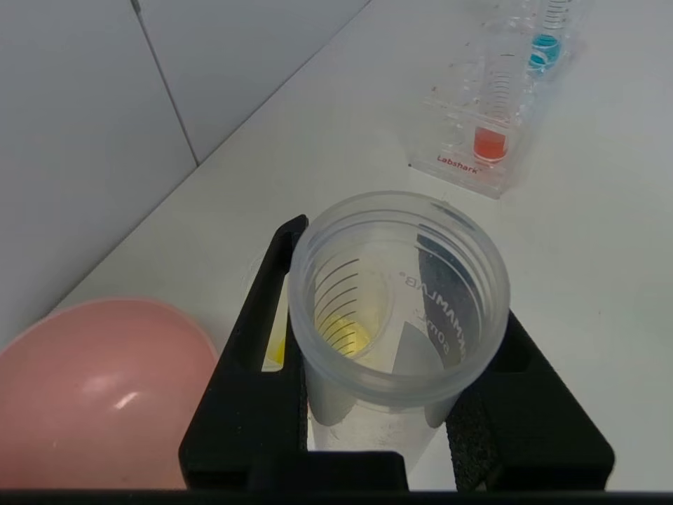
Which sits in front relative to the camera, the point at (622, 475) or the point at (556, 240)?
Options: the point at (556, 240) | the point at (622, 475)

the point at (622, 475)

Which sits in front relative to the camera, the point at (531, 207) or the point at (137, 393)?
Options: the point at (137, 393) | the point at (531, 207)

the point at (137, 393)

Which sits in front relative to the camera, the point at (188, 138) or the point at (245, 344)?
Options: the point at (245, 344) | the point at (188, 138)

the point at (245, 344)

What's the z-distance of the point at (221, 150) from the camera?
Options: 81.3 cm | 147.8 cm | 44.8 cm

44.8 cm

